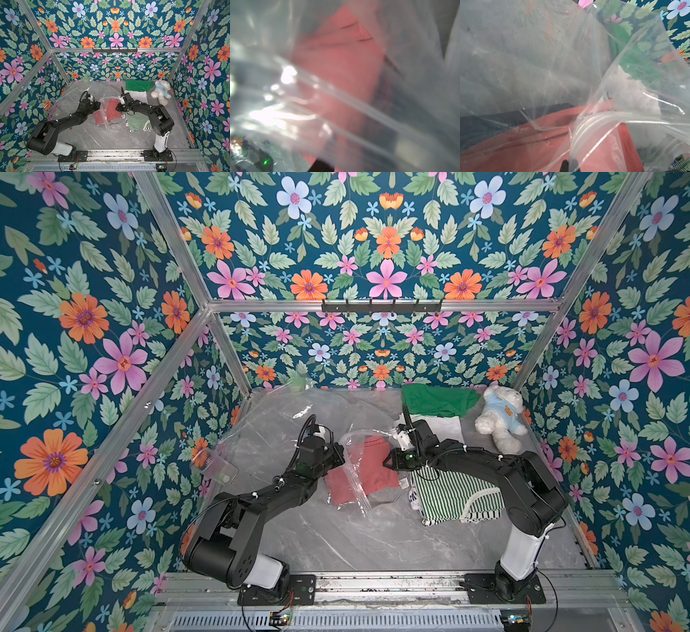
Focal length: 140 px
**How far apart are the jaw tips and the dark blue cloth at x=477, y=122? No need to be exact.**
12 centimetres, roughly.

